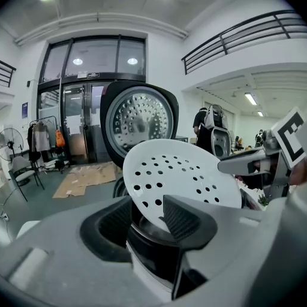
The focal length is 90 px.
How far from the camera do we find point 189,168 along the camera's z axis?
0.166 meters

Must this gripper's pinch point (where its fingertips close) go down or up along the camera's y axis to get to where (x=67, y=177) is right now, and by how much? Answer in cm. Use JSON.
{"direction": "down", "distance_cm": 52.4}

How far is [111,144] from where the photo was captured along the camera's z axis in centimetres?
22.6

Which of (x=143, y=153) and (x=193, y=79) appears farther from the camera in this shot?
(x=193, y=79)

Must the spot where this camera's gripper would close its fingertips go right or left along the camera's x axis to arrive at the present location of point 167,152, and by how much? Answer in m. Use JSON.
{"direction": "right", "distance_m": 0.029}

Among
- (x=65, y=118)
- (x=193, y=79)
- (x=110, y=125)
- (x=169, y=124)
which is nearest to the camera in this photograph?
(x=110, y=125)

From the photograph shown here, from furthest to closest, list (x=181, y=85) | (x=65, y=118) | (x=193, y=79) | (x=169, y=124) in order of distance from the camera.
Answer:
(x=181, y=85), (x=193, y=79), (x=65, y=118), (x=169, y=124)

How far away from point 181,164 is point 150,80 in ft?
9.625

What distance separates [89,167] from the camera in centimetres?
219.6

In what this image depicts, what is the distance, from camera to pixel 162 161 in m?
0.166

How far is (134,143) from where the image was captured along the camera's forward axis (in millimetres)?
271

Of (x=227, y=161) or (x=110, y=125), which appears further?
(x=110, y=125)

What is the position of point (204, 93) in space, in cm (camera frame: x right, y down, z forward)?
(210.4, -241.0, 300.9)

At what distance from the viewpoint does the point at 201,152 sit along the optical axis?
0.562 feet

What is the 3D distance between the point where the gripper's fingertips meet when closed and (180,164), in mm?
85

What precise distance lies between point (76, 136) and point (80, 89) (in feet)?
4.490

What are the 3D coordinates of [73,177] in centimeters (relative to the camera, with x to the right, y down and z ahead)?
(-182.6, 57.3, 160.1)

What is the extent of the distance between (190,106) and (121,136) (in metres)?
3.429

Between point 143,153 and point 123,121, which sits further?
point 123,121

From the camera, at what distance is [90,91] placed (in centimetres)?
189.1

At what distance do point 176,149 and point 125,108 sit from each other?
0.169m

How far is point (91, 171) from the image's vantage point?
6.541 feet

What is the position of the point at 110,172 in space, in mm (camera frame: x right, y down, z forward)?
(-1017, 471, 1992)

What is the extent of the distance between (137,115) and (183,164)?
0.607ft

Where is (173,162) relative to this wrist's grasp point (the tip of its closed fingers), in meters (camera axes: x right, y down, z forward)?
(0.039, -0.034, 0.059)

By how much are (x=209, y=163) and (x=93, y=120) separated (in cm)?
286.2

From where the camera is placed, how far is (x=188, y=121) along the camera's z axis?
3072mm
